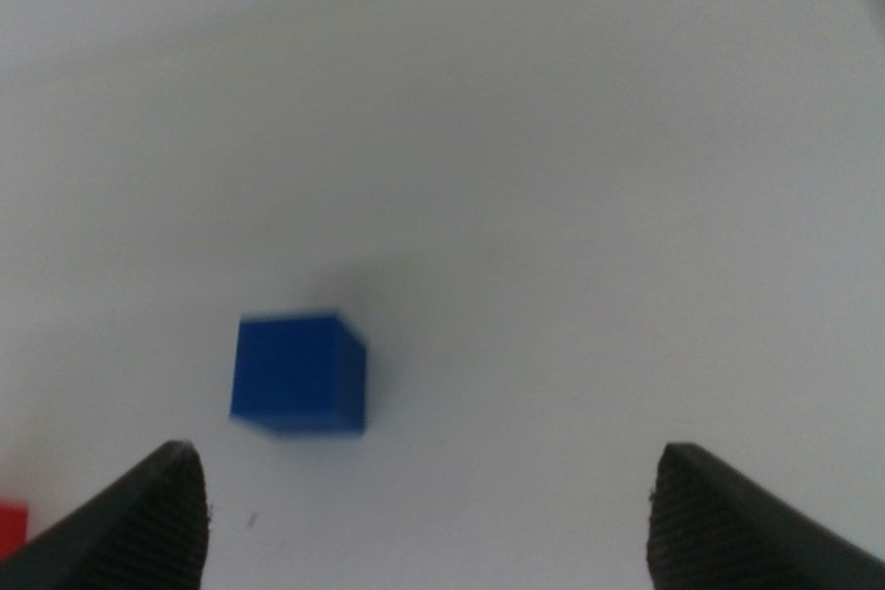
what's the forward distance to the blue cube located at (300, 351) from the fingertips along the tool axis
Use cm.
21.3

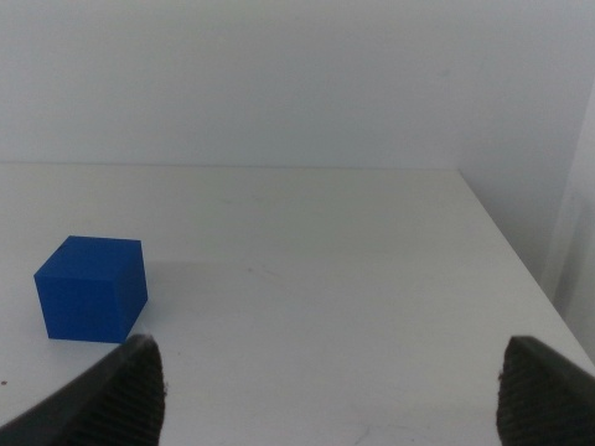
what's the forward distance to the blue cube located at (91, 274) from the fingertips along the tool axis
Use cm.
21.9

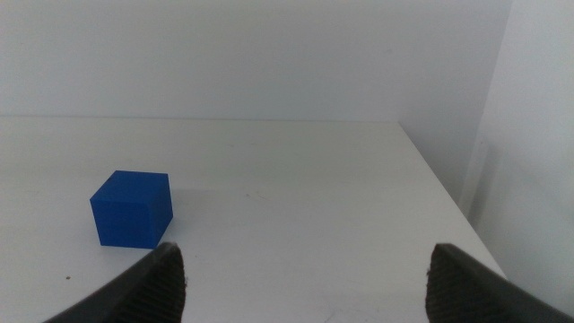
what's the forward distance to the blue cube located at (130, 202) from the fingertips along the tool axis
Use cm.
21.3

